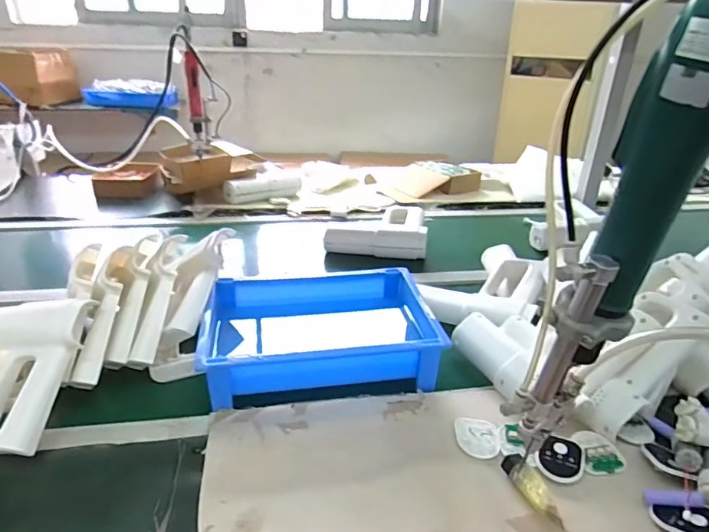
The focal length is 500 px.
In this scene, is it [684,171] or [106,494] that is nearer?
[684,171]

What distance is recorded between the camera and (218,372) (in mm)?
588

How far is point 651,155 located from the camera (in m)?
0.262

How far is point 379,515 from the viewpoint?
0.484 metres

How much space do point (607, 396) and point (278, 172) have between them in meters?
1.112

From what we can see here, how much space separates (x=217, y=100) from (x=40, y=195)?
27.42 inches

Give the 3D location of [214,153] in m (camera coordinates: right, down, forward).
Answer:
(-0.413, -0.330, 1.471)

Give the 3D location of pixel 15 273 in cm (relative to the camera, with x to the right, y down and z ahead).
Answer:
(-97.1, 2.1, 143.3)

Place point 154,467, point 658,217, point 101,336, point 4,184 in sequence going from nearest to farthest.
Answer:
point 658,217
point 154,467
point 101,336
point 4,184

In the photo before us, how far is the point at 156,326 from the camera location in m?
0.662

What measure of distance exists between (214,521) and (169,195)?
1144 millimetres

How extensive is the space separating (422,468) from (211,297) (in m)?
0.369

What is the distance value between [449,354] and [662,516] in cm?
32.0

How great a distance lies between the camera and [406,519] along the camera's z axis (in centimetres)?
47.8

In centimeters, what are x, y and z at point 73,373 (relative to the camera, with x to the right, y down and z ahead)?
(-33.7, 12.9, 60.1)

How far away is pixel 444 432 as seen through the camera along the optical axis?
58.2 cm

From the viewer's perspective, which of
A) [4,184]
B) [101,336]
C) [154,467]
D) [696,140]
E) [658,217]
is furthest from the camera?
[4,184]

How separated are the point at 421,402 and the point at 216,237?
380mm

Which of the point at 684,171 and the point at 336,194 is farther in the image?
the point at 336,194

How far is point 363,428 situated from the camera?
58.5 centimetres

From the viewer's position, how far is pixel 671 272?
0.674m

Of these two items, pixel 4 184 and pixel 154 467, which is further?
pixel 4 184

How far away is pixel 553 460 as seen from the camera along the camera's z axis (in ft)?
1.815
